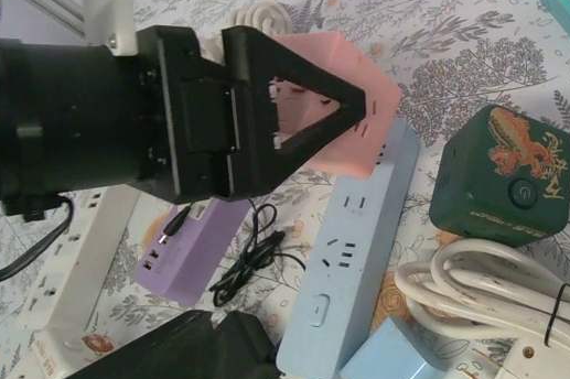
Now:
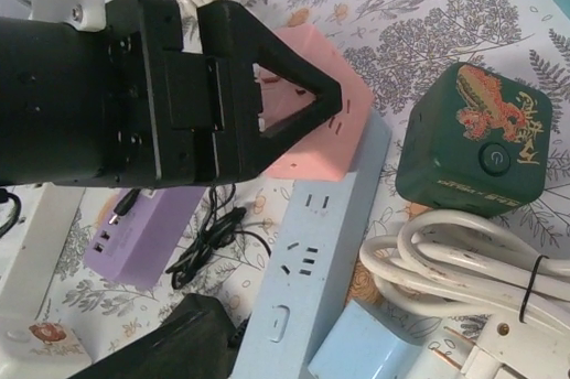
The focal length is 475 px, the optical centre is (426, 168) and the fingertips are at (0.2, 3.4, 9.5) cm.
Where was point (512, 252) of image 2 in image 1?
[537, 280]
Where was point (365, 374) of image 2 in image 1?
out of view
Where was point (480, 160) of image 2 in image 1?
[509, 195]
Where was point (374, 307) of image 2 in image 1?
[406, 326]
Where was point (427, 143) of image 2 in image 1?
[460, 178]
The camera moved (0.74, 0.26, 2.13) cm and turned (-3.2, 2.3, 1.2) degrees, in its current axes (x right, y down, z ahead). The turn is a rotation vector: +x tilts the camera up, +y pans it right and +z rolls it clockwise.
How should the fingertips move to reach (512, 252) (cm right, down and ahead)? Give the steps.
Same point in image 1: (537, 280)
Lens distortion: small
With the camera's turn undone = (537, 280) rotated by (3.2, -2.3, -1.2) degrees = (518, 249)
Parallax in x = 518 - 512 = 6 px, too small to triangulate
Depth ≈ 22.6 cm
Right of the camera = (x - centre x) * depth / focal length = (512 - 426) * 22.6 / 475 = 4.1 cm
Down from the camera = (y - centre y) * depth / focal length = (252 - 168) * 22.6 / 475 = 4.0 cm
From the fingertips = (right, down, depth) - fingertips = (4.1, 4.0, 22.6) - (0.2, 3.4, 9.5) = (3.9, 0.6, 13.1) cm
Would closing now pinch that exact spot? no
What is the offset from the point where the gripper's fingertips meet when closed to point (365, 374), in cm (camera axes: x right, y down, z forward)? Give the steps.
Same point in image 1: out of view, so can't triangulate
Depth ≈ 22.6 cm
Right of the camera = (x - centre x) * depth / focal length = (365 - 426) * 22.6 / 475 = -2.9 cm
Down from the camera = (y - centre y) * depth / focal length = (374 - 168) * 22.6 / 475 = 9.8 cm
From the fingertips = (right, down, depth) - fingertips = (-2.9, 9.8, 22.6) - (0.2, 3.4, 9.5) = (-3.1, 6.4, 13.1) cm
Would closing now pinch that exact spot? no
